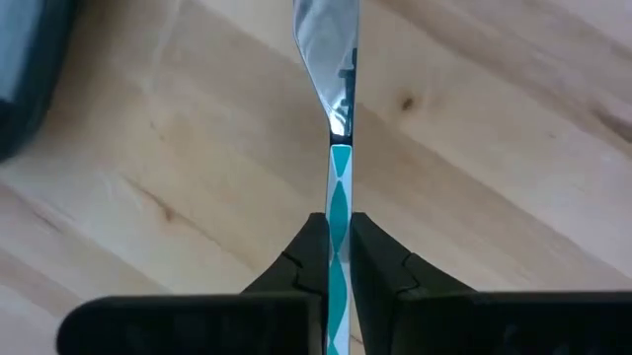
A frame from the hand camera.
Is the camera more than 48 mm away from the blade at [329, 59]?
yes
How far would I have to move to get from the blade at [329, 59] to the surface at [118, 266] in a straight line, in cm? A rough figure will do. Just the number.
16
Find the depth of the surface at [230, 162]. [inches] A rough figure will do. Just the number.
6
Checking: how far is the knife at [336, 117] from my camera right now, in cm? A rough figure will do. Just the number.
10
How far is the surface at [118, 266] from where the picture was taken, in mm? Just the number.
175
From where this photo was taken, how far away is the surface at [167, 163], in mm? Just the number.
148
